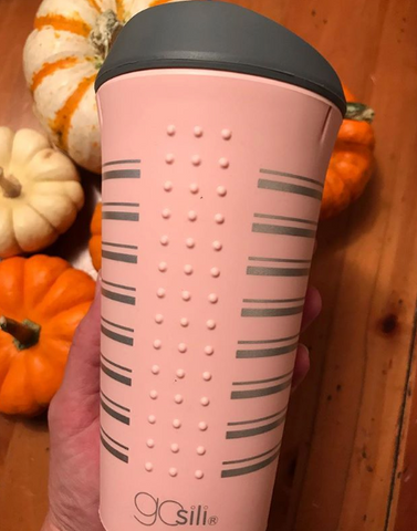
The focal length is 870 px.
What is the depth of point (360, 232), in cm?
44.6
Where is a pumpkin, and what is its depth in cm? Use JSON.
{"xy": [350, 159], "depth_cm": 43.8}
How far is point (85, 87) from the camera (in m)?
0.431
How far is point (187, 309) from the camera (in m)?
0.284
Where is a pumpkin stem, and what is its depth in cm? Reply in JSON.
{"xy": [104, 34], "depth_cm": 42.6}
